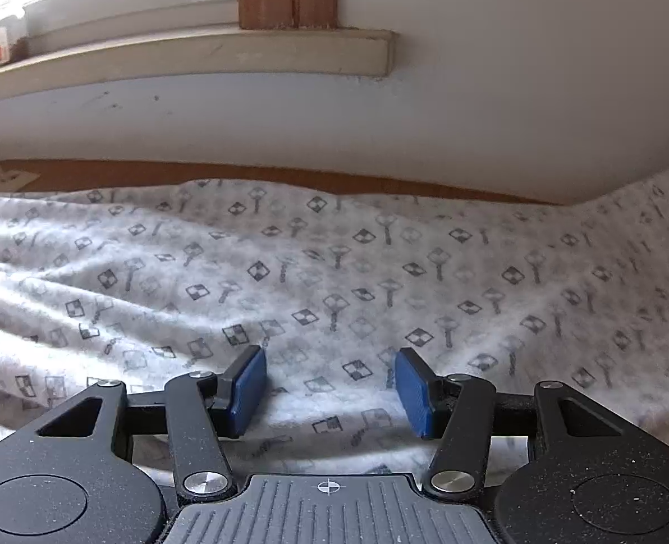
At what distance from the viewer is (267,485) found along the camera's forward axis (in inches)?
2.33

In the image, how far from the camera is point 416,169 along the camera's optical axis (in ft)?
1.082

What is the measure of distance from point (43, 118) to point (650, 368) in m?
0.545

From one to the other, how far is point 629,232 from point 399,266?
6.74 inches

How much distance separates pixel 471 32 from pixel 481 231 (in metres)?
0.149

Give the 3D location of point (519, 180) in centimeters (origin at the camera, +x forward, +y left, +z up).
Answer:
(31.9, -15.6, 7.5)

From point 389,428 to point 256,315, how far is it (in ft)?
0.241

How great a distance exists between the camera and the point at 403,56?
0.273m

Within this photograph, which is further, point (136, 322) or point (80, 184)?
point (80, 184)

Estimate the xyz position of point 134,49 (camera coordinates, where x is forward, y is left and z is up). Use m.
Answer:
(0.259, 0.153, 0.170)

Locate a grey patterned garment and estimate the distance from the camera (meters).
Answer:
[333, 268], 0.213 meters

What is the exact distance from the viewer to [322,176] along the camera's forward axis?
327mm

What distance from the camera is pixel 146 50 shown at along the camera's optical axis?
0.260 meters

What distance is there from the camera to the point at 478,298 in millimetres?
199

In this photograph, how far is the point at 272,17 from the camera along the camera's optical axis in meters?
0.263

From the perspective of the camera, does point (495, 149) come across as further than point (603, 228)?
Yes

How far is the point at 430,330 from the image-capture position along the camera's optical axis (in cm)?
17.7

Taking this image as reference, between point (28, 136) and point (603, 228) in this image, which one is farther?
point (28, 136)
